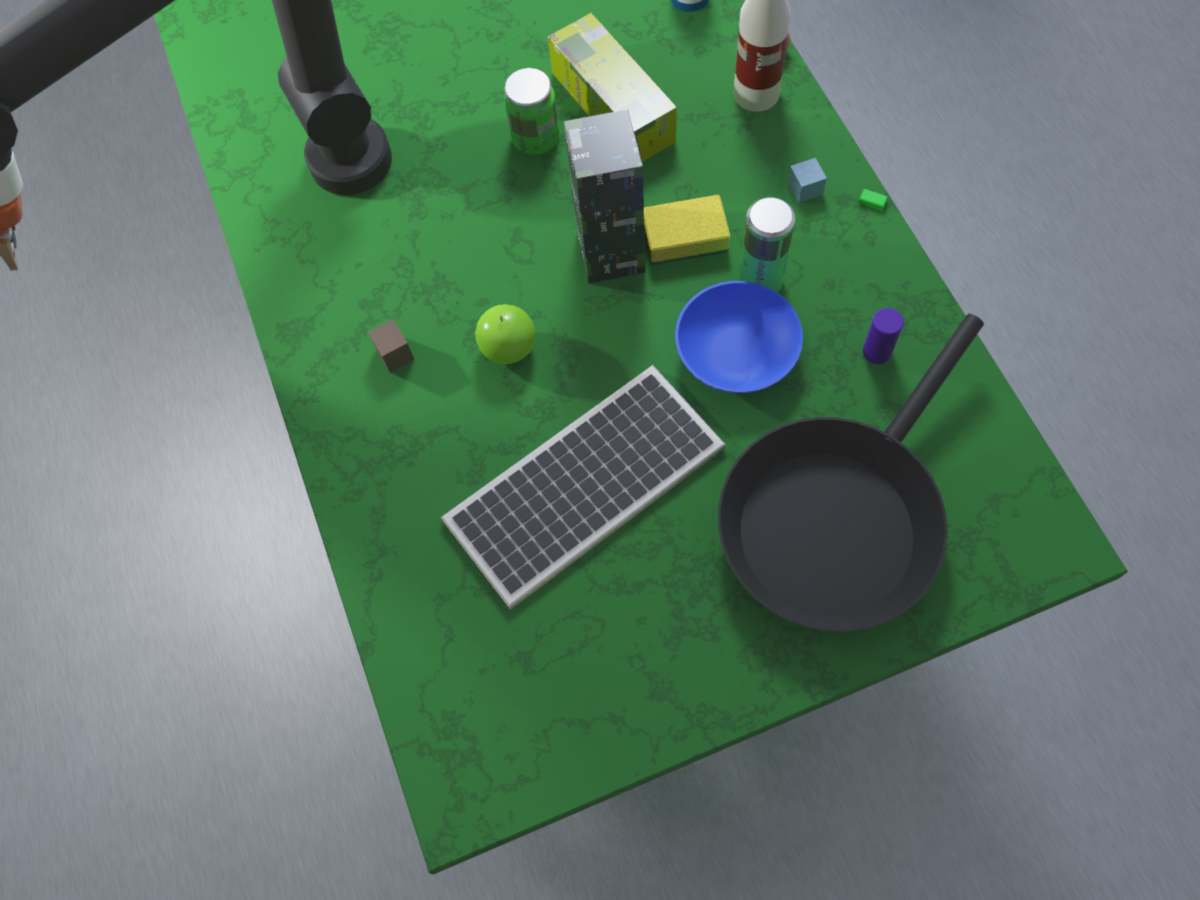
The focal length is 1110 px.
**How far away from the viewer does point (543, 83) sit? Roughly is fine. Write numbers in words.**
four feet

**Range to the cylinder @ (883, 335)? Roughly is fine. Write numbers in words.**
four feet

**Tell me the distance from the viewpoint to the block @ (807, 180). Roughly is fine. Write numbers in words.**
four feet

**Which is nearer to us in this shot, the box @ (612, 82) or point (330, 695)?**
the box @ (612, 82)

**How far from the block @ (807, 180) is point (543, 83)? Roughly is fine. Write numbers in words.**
one foot

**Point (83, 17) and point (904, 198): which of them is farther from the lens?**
point (904, 198)

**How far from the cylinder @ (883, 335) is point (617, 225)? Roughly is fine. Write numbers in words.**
one foot

